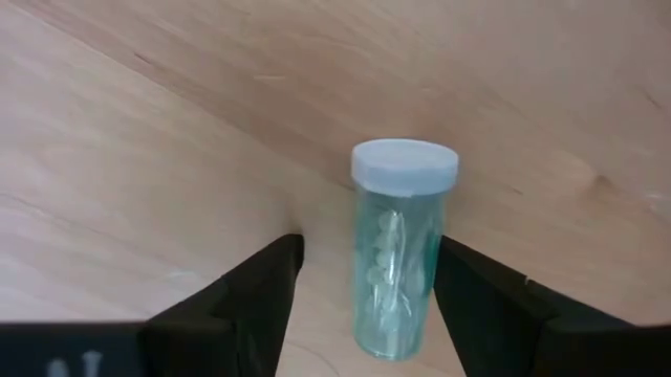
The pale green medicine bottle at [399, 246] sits 14 mm from the gripper's fingertips.
